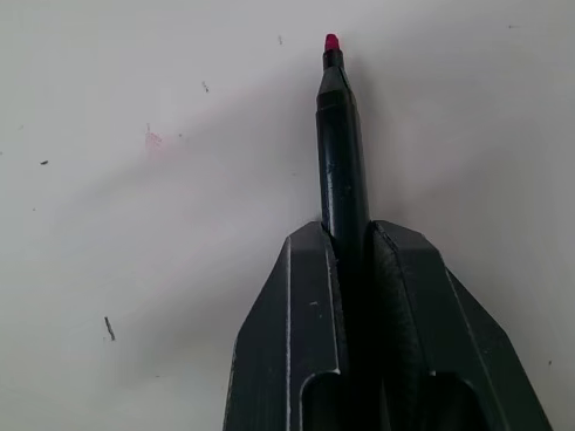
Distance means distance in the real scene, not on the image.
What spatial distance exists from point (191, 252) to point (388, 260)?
0.179ft

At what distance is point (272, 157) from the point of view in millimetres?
121

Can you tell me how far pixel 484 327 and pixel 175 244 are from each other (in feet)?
0.249

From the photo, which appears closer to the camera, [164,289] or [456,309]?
[456,309]

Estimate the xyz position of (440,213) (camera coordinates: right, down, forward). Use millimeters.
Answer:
(37, 0, 112)

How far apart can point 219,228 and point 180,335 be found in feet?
0.090

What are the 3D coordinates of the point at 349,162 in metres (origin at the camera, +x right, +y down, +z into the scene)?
(0.013, -0.011, 0.096)

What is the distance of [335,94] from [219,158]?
0.123ft

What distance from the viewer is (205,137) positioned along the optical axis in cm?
12.4

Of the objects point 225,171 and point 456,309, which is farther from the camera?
point 225,171

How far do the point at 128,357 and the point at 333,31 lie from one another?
0.103 metres

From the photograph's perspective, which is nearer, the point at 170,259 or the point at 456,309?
the point at 456,309

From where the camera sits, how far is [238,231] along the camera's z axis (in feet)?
0.377

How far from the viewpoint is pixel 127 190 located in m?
0.121

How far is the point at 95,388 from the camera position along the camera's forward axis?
10.7 cm

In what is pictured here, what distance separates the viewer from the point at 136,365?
0.109 meters

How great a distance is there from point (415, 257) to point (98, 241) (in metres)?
0.084

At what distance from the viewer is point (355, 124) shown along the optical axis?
10.1cm

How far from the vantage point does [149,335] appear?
0.363 ft

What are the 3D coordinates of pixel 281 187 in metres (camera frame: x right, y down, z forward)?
(-0.002, -0.007, 0.118)

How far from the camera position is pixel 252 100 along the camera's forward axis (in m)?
0.127
